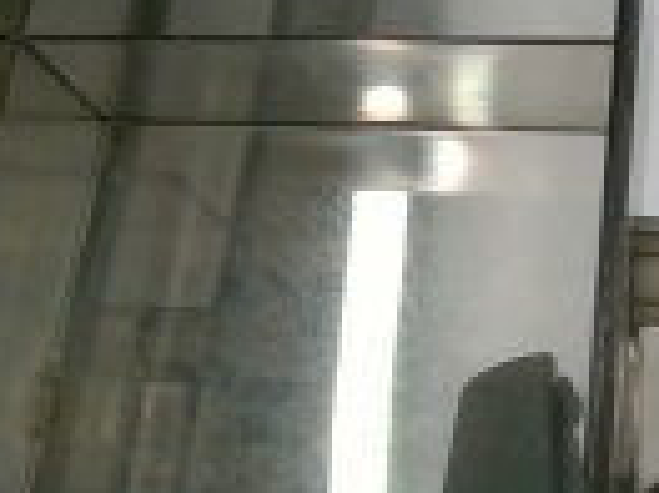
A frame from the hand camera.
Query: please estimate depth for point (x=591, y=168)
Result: Depth: 20 cm.
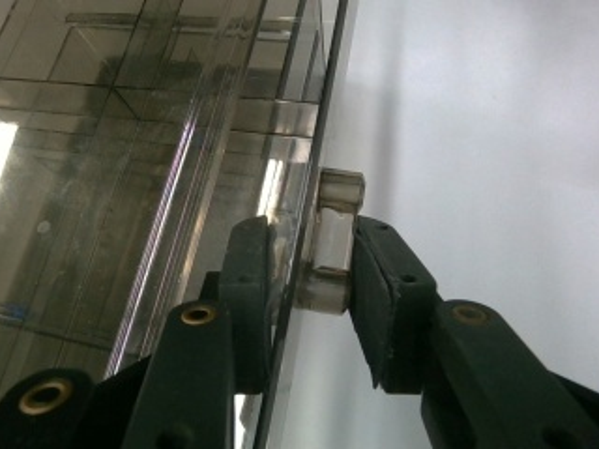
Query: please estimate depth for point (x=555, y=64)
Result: Depth: 21 cm.
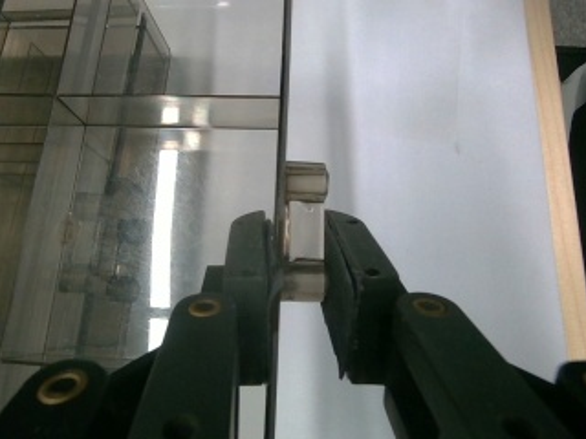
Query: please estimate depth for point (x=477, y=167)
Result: Depth: 19 cm.
